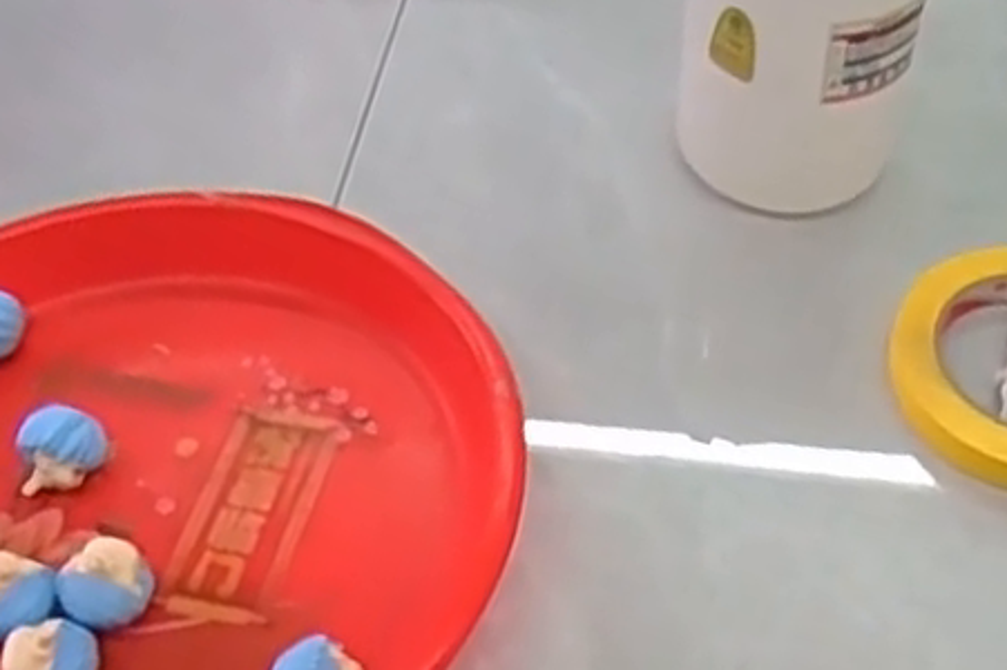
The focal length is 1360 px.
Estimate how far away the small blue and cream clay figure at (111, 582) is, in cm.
43.4
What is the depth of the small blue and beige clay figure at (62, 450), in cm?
46.7
